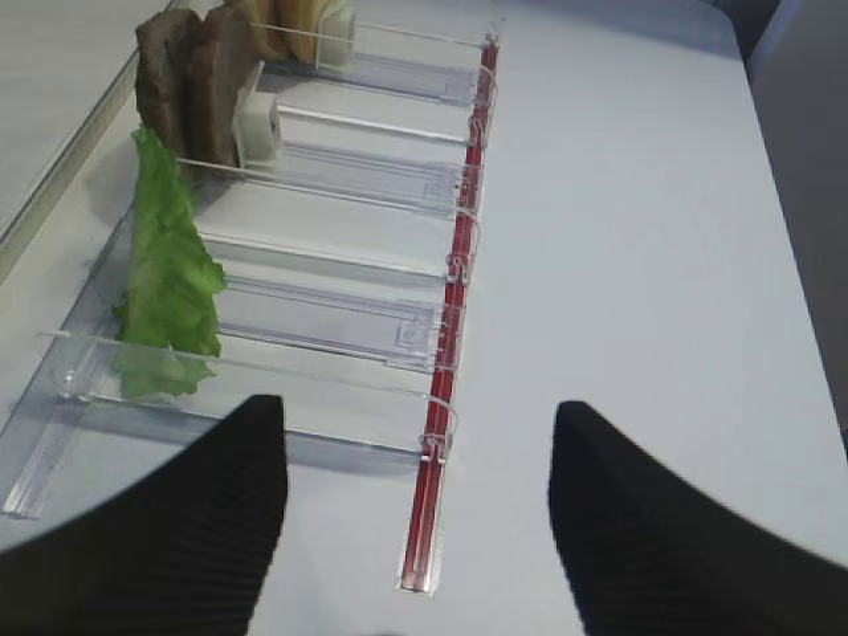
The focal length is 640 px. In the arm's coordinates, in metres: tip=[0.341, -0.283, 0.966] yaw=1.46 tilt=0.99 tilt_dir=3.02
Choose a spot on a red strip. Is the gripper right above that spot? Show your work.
Red strip: pixel (457, 300)
Going straight down, the gripper lands at: (414, 603)
Offset right in the picture ≈ 0.022 m
Offset up in the picture ≈ 0.151 m
Picture right, in the arm's axes = (cos(yaw), sin(yaw)) = (cos(1.46), sin(1.46)) = (0.111, 0.994)
Picture up, in the arm's axes = (-sin(yaw), cos(yaw)) = (-0.994, 0.111)
Move = offset right × picture right + offset up × picture up = 0.022 × (0.111, 0.994) + 0.151 × (-0.994, 0.111) = (-0.148, 0.039) m
Goal = tip + move = (0.341, -0.283) + (-0.148, 0.039) = (0.193, -0.244) m
Length of the move = √((-0.148)² + 0.039²) = 0.153 m
Lined up (within 0.02 m)? 0.153 ≥ 0.02, so no
